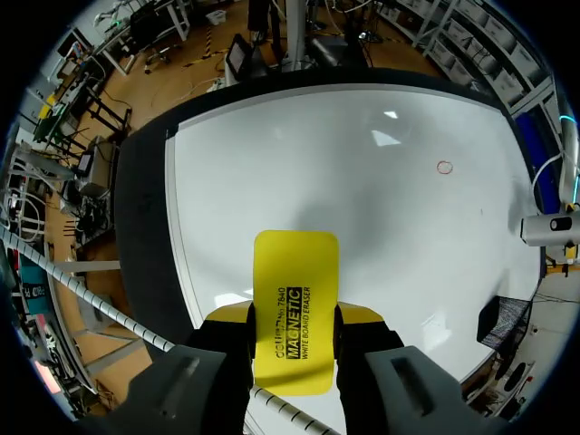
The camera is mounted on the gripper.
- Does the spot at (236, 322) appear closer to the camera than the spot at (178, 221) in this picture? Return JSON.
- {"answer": true}
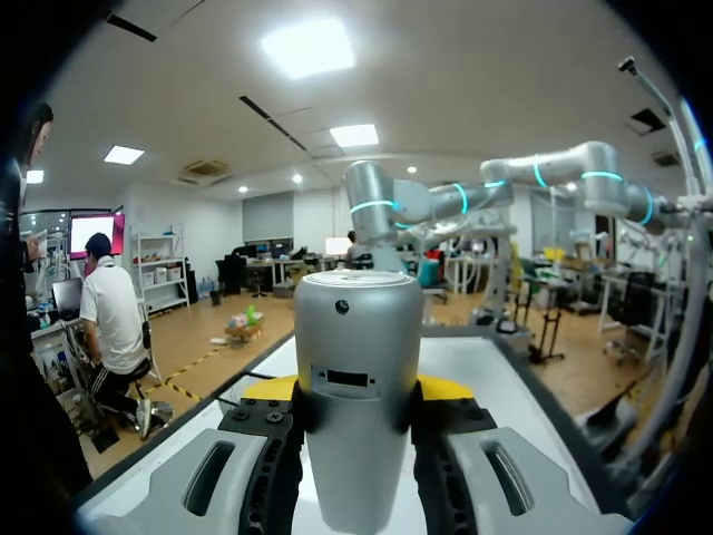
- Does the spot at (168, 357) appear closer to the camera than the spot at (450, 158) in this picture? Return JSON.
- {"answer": true}
